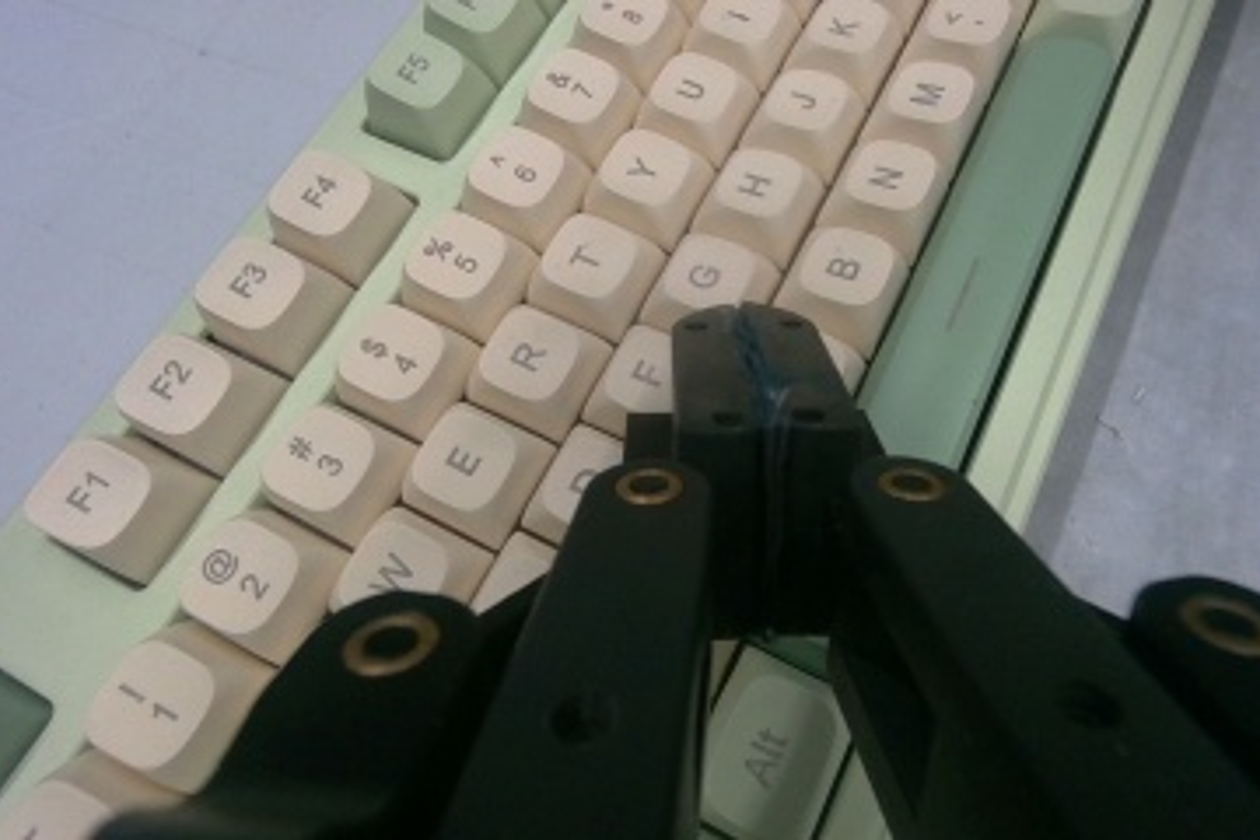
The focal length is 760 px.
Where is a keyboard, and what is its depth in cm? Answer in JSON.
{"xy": [589, 166], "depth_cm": 13.2}
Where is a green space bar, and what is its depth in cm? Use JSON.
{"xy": [925, 393], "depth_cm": 11.0}
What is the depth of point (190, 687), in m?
0.10
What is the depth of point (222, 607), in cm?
10.4
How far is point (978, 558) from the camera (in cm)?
6.7
